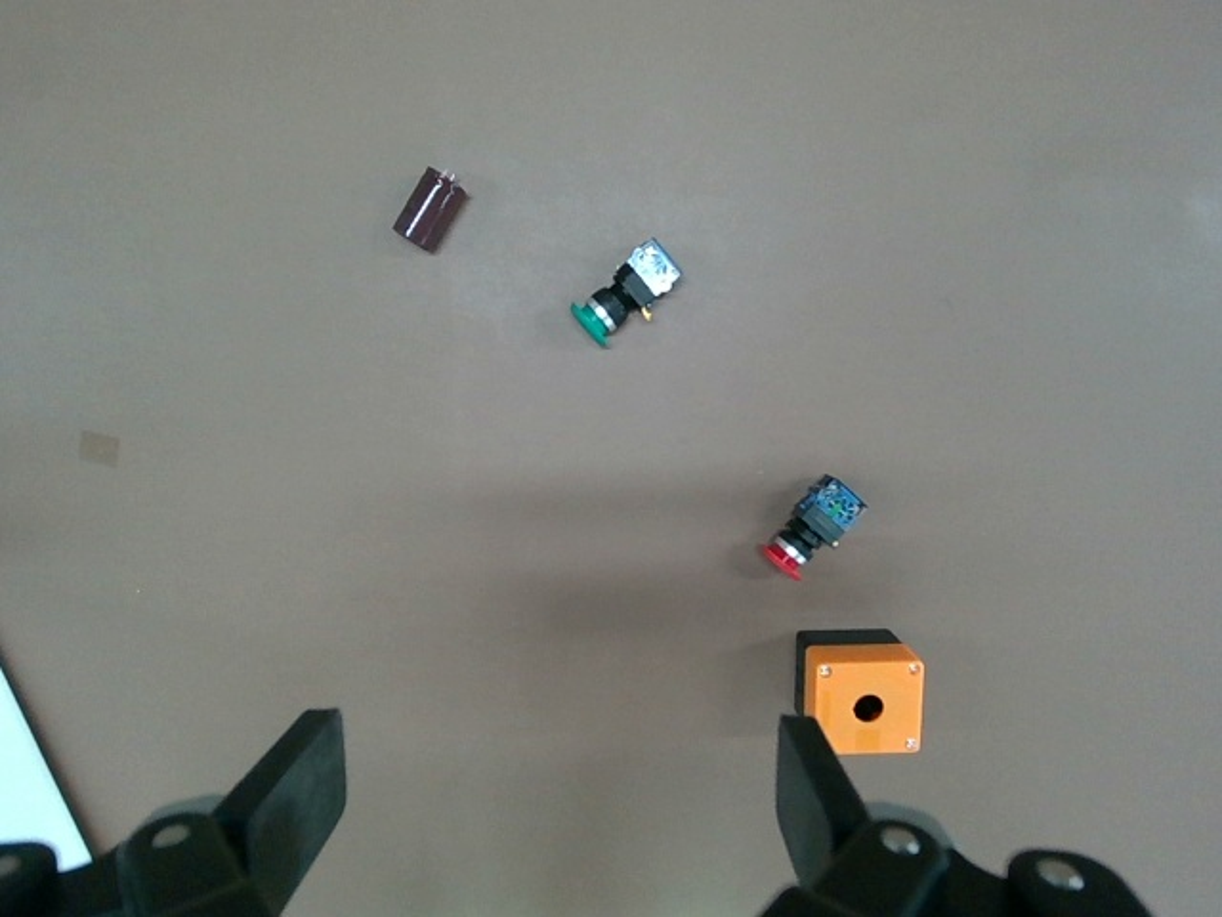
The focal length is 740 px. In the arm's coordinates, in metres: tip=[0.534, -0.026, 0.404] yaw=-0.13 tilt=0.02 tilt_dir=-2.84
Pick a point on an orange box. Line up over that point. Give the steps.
Orange box: at (860, 677)
Where the gripper would land: (604, 474)
Error right in the image: about 0.184 m
Error up in the image: about -0.141 m
Image right, in the arm's axes = (cos(yaw), sin(yaw)) = (cos(-0.13), sin(-0.13)) = (0.992, -0.130)
Image up, in the arm's axes = (-sin(yaw), cos(yaw)) = (0.130, 0.992)
Move = error right * image right + error up * image up = 0.184 * (0.992, -0.130) + (-0.141) * (0.130, 0.992) = (0.164, -0.164) m
Goal = tip + move = (0.534, -0.026) + (0.164, -0.164) = (0.698, -0.190) m
Distance to move = sqrt(0.164^2 + (-0.164)^2) = 0.232 m
Already lined up (within 0.02 m)? 0.232 >= 0.02, so no
